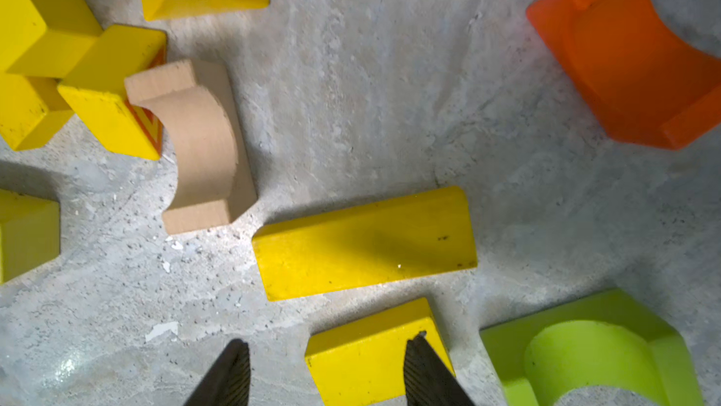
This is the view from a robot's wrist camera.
Which side edge, right or left, would the small yellow cube near (25, 14) leave the frame through if it took the longest horizontal path out? Return JSON.
=> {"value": "right"}
If this photo were mirrored left-to-right, would the bare wooden block near (185, 91) then appear to the right of the small yellow cube near (25, 14)? Return JSON.
=> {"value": "no"}
If the bare wooden block near (185, 91)'s image x-coordinate (increasing rightward) were mistakenly reported using the yellow block near (400, 238)'s, would the value be too small or too large? Return JSON.
=> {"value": "too large"}
Scrolling through this picture from its upper end, which of the bare wooden block near (185, 91) or the yellow block near (400, 238) do you come across first? Return JSON.
=> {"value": "the bare wooden block"}
